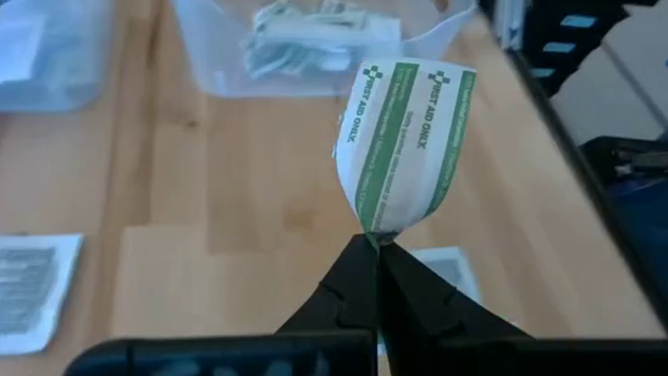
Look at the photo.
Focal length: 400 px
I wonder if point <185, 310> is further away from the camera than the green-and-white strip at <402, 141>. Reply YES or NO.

YES

